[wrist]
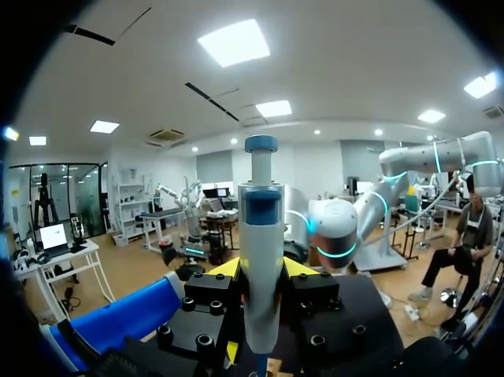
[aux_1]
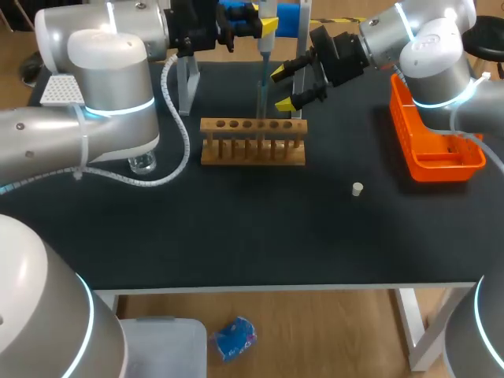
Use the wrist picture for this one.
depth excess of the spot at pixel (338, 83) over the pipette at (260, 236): 1.77 m.
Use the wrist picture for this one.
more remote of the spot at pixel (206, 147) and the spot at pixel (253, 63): The spot at pixel (206, 147).
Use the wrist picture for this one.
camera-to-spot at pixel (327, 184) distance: 4.99 m.
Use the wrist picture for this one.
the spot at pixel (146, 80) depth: 1.35 m.
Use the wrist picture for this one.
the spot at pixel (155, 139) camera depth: 3.61 m.
